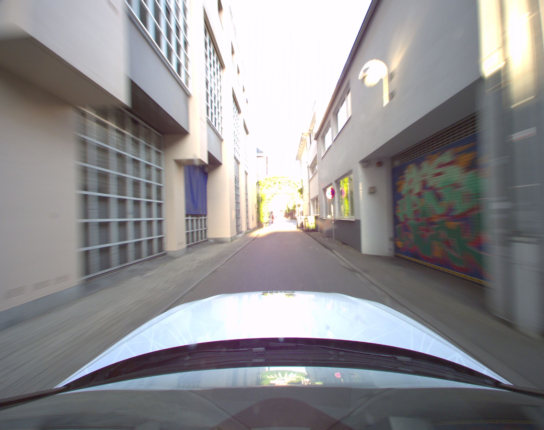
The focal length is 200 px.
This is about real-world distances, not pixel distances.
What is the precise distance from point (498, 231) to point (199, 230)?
34.8 ft

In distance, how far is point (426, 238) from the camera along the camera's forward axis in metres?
5.40

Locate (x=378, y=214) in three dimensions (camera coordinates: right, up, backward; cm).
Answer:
(362, -3, -717)

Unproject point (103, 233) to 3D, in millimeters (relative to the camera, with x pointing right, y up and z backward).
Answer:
(-4231, -484, -4988)

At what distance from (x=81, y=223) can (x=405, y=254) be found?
8.21 meters

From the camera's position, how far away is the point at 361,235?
7559 millimetres

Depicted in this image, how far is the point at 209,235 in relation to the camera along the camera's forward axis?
39.2ft

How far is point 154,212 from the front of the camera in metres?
6.89

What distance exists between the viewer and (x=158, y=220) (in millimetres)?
7246

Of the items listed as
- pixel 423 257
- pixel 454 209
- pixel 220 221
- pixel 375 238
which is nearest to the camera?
pixel 454 209

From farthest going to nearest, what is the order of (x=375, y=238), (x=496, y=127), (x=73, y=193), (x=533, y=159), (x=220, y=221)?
(x=220, y=221) > (x=375, y=238) > (x=73, y=193) > (x=496, y=127) > (x=533, y=159)

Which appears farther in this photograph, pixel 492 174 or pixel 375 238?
pixel 375 238

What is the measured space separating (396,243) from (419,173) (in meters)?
2.41

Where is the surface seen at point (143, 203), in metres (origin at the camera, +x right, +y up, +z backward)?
(-4.12, 0.32, -6.32)

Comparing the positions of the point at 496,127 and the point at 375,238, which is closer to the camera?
the point at 496,127

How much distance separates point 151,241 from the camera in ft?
22.2

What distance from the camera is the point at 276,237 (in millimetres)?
14613

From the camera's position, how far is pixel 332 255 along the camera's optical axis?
25.7ft

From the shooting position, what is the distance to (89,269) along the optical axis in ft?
14.2

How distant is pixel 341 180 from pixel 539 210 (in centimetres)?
798

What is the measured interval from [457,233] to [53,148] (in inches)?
316

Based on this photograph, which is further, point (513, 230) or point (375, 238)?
point (375, 238)

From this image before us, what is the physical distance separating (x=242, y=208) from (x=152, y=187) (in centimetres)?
1038
